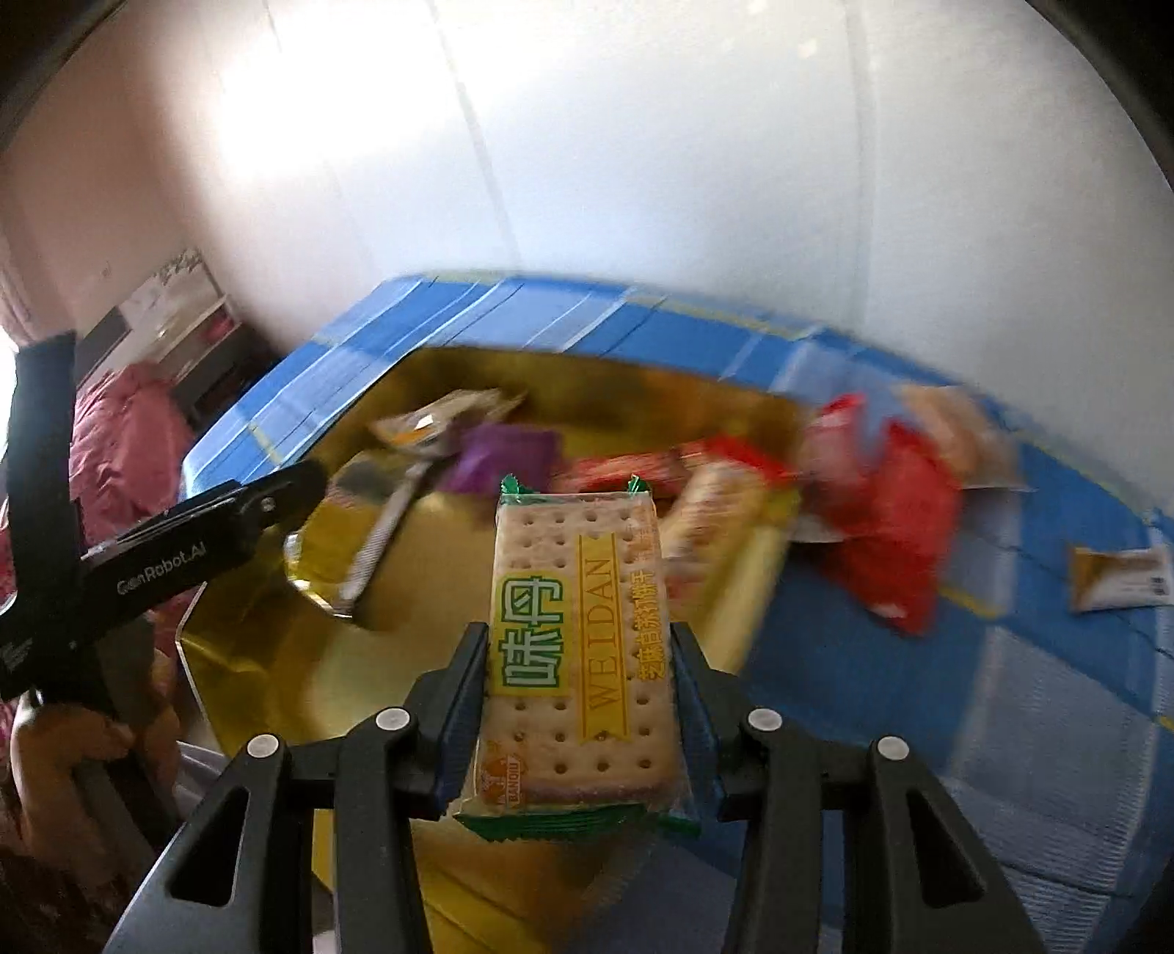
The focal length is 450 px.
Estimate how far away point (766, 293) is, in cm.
34.6
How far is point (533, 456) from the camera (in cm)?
26.1
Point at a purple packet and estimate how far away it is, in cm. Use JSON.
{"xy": [495, 452], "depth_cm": 25.9}
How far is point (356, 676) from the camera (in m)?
0.22
